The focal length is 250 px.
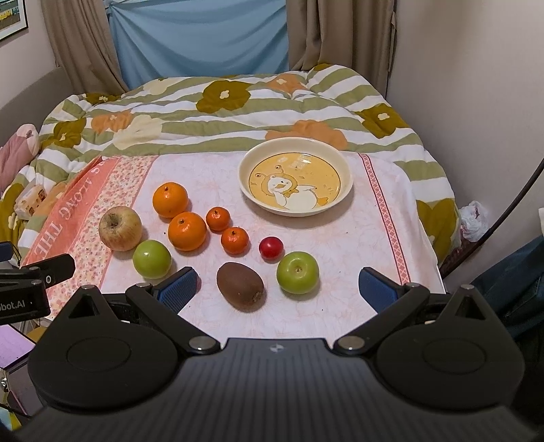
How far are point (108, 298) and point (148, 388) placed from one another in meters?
0.06

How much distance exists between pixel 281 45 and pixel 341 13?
476mm

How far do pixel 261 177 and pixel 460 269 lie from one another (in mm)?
903

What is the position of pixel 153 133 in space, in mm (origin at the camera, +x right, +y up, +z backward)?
(-485, 304, -905)

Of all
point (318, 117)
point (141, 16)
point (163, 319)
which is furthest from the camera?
point (141, 16)

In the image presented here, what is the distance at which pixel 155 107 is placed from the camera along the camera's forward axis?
105.2 centimetres

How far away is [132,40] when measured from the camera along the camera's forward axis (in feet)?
3.93

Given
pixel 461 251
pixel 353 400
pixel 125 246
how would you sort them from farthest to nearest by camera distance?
pixel 461 251 > pixel 125 246 > pixel 353 400

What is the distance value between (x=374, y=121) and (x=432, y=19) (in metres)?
0.64

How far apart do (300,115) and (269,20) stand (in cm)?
85.2

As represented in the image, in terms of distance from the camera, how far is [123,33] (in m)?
1.14

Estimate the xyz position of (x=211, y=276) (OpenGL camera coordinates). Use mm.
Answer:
(-87, -92, -335)

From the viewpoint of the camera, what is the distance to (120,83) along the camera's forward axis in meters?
1.32

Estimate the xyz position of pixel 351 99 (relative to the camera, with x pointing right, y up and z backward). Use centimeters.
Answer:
(35.4, 50.6, -105.7)

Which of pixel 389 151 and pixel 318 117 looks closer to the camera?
pixel 389 151

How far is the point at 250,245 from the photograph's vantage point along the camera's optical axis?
1.210ft

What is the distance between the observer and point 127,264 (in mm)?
344

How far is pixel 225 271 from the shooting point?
309 millimetres

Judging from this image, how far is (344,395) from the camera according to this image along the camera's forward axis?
39 mm

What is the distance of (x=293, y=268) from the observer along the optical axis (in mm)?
293

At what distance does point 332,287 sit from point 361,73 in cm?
145.9

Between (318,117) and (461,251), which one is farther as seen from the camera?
(318,117)

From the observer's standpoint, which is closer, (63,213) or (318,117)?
(63,213)
